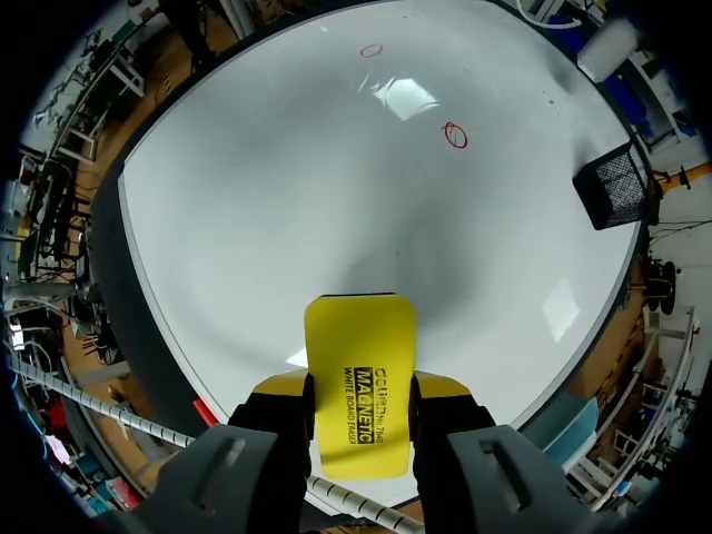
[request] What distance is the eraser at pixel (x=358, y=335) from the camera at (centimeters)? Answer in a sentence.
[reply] Relative to the camera, the eraser at pixel (x=358, y=335) sits at a depth of 9.4 centimeters.
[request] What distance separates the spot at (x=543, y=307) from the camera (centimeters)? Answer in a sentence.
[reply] Relative to the camera, the spot at (x=543, y=307) sits at a depth of 17.0 centimeters.
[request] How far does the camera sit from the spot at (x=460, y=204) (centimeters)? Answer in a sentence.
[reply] From the lens, the spot at (x=460, y=204) is about 17.5 centimeters away.
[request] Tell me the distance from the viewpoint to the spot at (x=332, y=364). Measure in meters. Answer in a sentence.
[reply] Looking through the camera, the spot at (x=332, y=364) is about 0.093 meters away.
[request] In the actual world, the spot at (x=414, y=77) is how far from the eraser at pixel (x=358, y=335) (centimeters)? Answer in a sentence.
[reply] The Euclidean distance from the spot at (x=414, y=77) to the eraser at pixel (x=358, y=335) measures 25.6 centimeters.
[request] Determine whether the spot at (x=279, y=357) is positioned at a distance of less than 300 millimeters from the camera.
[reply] Yes
